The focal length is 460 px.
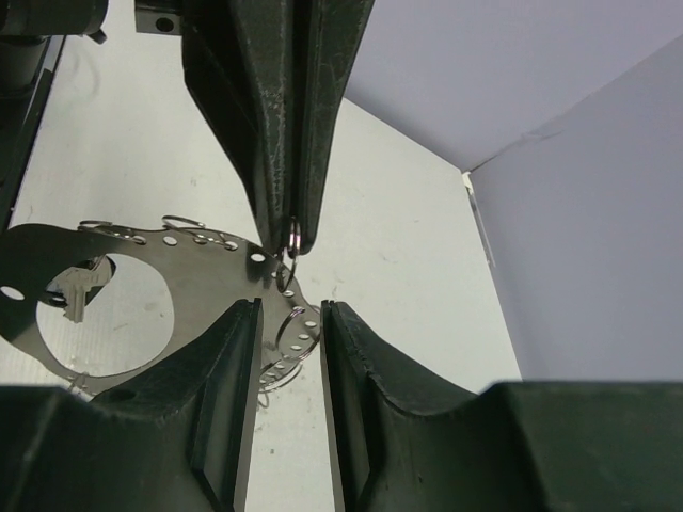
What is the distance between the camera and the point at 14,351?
27.4 cm

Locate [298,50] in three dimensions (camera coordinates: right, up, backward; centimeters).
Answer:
(-1.2, 5.5, -12.4)

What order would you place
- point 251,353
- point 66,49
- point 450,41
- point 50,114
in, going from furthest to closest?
point 450,41 > point 66,49 > point 50,114 > point 251,353

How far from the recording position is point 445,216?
0.800 metres

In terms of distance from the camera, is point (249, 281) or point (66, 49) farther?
point (66, 49)

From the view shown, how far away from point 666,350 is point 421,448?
738 millimetres

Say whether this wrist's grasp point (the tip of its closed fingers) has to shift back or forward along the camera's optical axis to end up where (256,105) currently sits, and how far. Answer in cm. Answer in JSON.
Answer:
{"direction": "back", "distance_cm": 2.7}

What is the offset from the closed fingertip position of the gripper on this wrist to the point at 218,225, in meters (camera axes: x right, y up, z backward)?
(-0.103, 0.047, -0.292)

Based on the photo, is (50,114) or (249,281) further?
(50,114)

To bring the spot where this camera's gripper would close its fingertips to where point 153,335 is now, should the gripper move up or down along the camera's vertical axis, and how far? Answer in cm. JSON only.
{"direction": "down", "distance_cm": 4.3}

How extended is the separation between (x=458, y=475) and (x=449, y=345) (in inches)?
24.14

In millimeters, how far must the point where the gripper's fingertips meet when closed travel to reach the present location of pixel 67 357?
227

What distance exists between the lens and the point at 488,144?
0.906m

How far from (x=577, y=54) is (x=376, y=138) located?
0.333 metres

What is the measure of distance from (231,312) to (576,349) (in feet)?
2.390

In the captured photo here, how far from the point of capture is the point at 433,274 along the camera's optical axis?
688 mm

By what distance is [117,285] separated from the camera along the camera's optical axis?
34.1cm

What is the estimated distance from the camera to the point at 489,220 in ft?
2.995

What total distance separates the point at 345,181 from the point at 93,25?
38.1 cm

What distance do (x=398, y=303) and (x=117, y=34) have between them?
439 mm

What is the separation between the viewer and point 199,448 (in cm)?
6.5

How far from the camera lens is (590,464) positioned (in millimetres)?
33

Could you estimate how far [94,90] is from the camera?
406 mm

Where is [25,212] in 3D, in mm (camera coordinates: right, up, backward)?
(-230, 32, -316)

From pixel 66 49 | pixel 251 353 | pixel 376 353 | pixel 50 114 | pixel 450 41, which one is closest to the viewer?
pixel 376 353

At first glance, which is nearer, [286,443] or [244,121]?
[244,121]

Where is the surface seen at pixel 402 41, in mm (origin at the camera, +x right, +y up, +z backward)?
(89, 315, -687)
